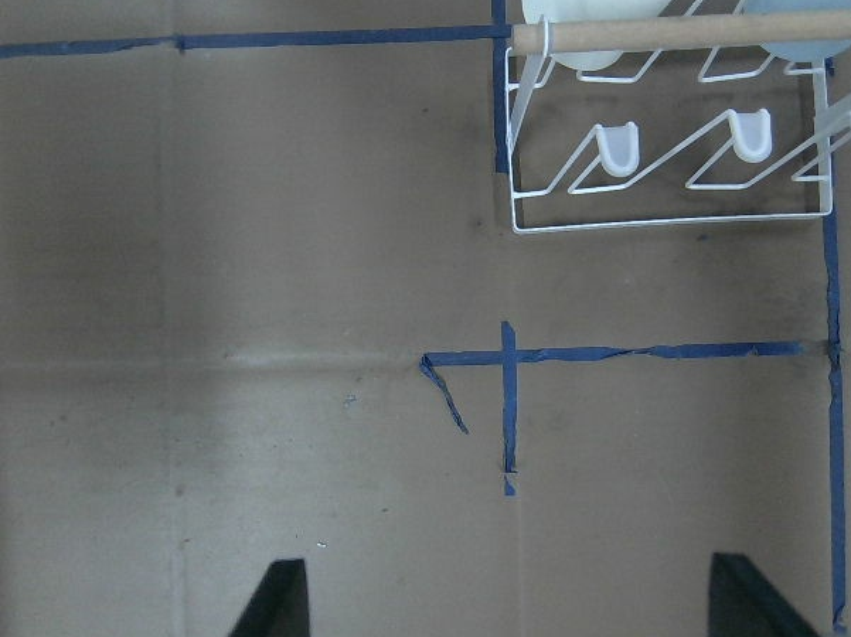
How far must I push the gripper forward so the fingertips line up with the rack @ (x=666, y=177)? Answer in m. Around 0.338 m forward.
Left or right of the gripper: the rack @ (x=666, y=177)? Right, I think.
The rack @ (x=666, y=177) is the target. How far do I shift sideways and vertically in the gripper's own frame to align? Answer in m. Shift 0.140 m right and 0.136 m up.
